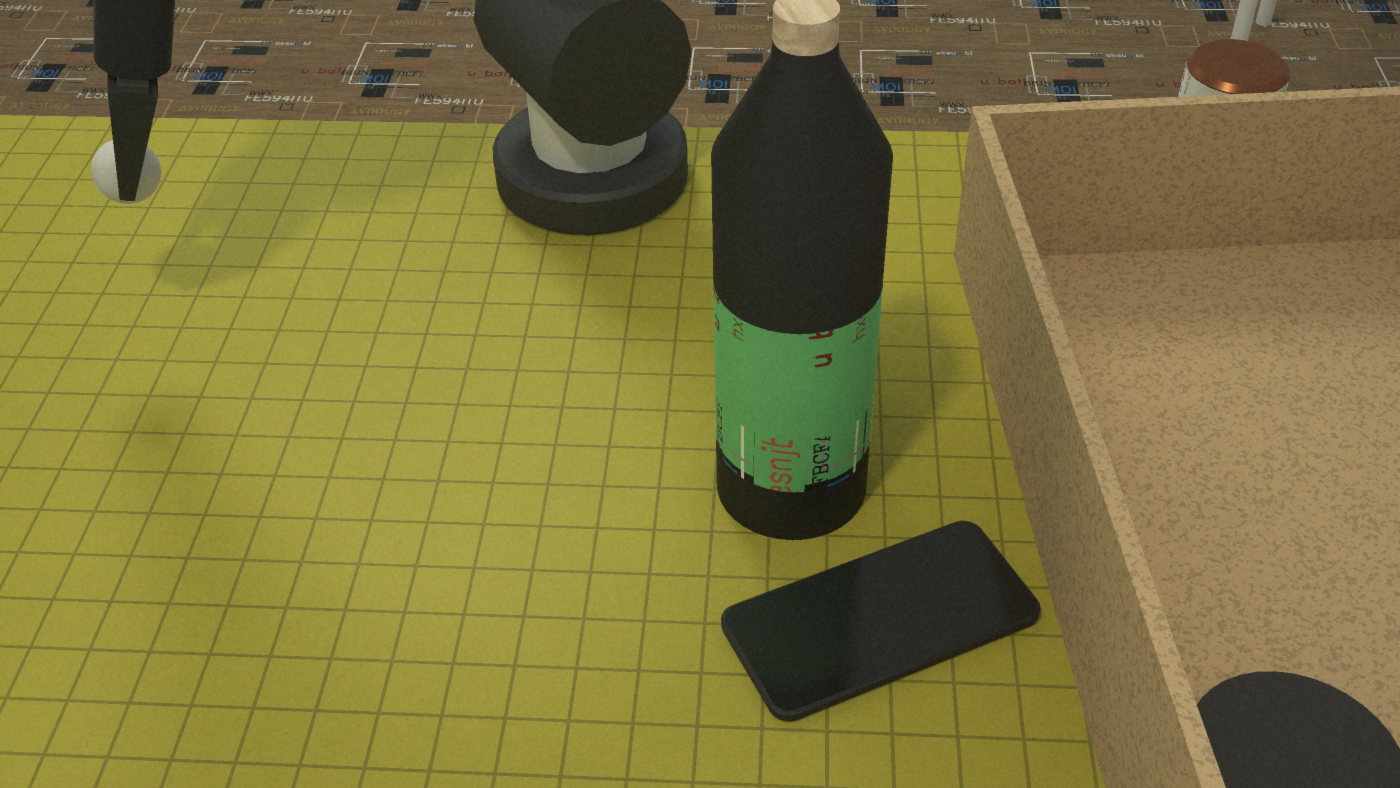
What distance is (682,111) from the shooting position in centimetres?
273.7

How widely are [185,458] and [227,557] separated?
0.090 m

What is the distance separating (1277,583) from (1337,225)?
32.5cm

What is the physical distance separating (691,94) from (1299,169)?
186.6 cm

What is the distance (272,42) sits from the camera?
9.655 feet

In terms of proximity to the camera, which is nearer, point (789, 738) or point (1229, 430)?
point (789, 738)

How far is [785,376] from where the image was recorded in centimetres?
77.6

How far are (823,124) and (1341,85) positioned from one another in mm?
2385

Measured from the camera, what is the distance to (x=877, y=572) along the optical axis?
83.2 centimetres

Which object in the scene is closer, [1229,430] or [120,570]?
[120,570]

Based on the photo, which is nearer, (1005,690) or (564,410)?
(1005,690)

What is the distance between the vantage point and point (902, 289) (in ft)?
3.354

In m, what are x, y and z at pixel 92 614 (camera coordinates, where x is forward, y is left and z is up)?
(0.832, 0.333, -0.121)

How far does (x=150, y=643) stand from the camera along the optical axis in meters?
0.817

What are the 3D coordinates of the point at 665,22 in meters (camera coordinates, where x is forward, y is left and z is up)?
(0.996, 0.023, 0.244)

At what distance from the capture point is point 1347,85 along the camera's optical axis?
9.045 feet

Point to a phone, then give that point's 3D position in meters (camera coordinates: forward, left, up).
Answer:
(877, 619), at (0.809, -0.095, -0.120)

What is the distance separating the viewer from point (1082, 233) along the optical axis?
102.9 cm
